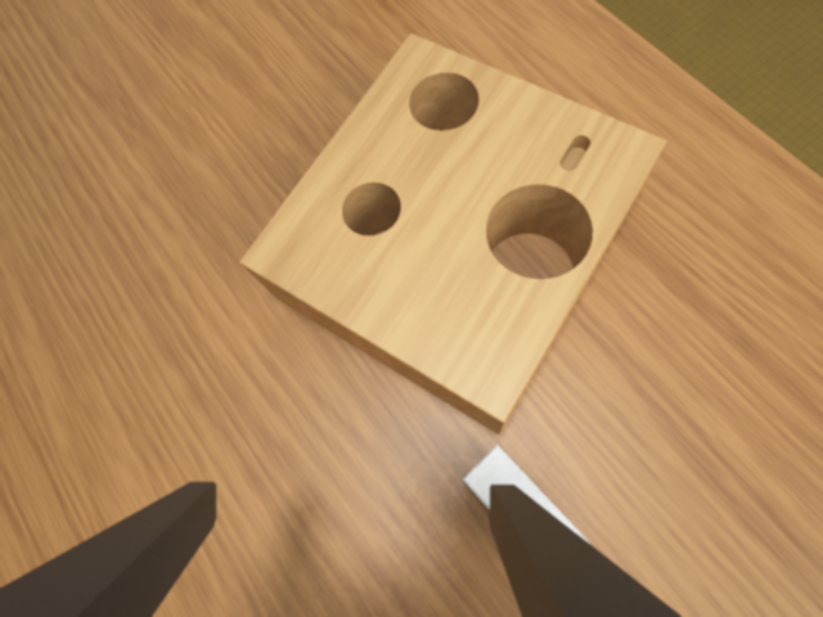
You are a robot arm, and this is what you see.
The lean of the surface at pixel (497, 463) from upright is 90 deg.
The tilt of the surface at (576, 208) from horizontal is 89 deg.
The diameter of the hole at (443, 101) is 3.4 centimeters.
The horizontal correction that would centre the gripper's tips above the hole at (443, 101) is 18.4 centimeters.
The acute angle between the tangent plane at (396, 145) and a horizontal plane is 0 deg.
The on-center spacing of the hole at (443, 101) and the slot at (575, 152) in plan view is 6.8 centimeters.
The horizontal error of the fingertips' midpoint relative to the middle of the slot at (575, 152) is 17.0 centimeters.
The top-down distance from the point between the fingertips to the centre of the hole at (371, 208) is 12.6 centimeters.
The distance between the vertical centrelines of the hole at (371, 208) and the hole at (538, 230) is 7.6 centimeters.
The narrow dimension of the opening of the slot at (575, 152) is 0.8 centimeters.
